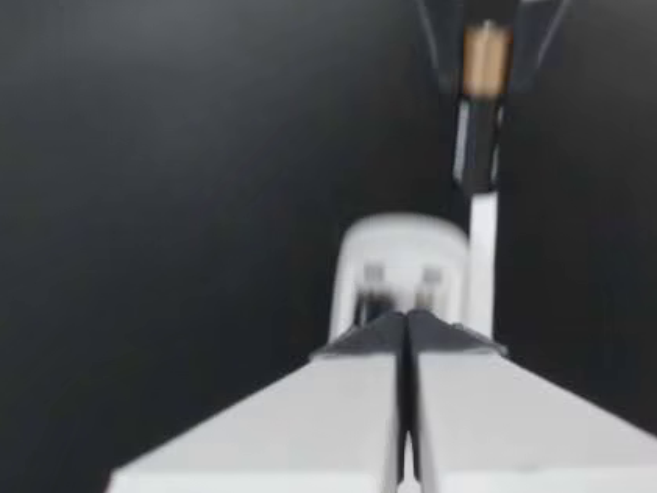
What's the distance to the surface at (x=328, y=223) from the camera position? Report lengths in inches. Roughly 15.0 inches
What's the distance to the surface at (x=461, y=239) from the camera position? Report lengths in inches. Roughly 14.2 inches
the camera and the surface at (x=461, y=245) less than 30 inches apart? Return a boolean. True
